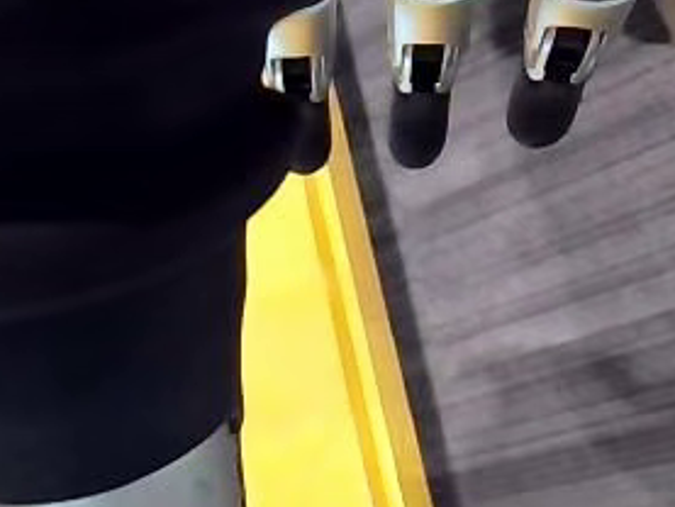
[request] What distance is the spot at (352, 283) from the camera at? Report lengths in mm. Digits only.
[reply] 493
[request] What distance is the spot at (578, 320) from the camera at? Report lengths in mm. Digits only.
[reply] 597
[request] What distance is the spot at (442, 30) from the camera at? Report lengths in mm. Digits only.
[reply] 174
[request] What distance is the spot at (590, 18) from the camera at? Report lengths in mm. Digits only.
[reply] 157
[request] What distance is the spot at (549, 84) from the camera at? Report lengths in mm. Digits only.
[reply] 179
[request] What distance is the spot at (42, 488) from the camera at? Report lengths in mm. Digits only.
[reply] 62
